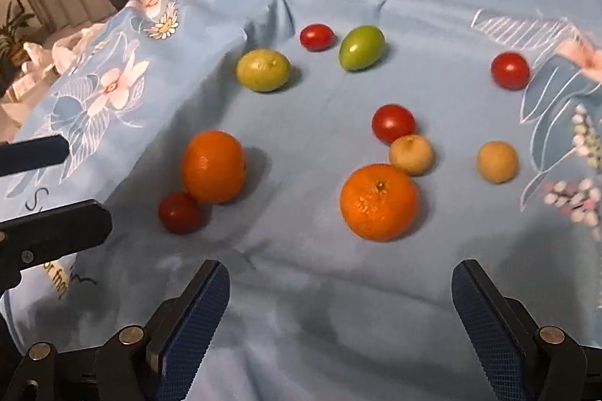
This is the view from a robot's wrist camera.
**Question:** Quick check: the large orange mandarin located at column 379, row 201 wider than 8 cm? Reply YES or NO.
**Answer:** NO

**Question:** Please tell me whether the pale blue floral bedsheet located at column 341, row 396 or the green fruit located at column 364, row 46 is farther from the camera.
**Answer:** the green fruit

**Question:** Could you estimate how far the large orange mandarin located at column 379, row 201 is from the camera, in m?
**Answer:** 0.175 m

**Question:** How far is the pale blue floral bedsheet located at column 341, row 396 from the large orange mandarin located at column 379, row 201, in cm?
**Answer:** 9.9 cm

